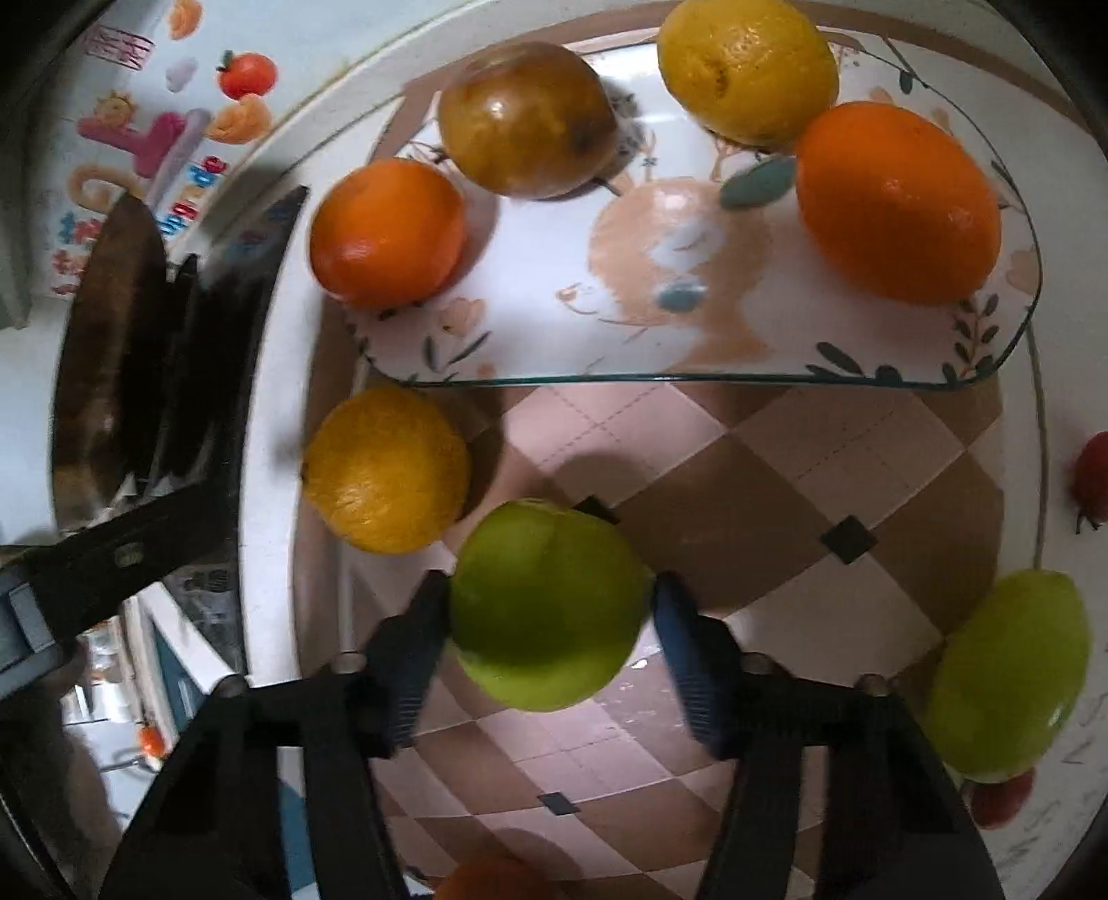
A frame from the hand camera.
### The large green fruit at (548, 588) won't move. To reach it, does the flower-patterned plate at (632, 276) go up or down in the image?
Down

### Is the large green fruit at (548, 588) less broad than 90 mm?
Yes

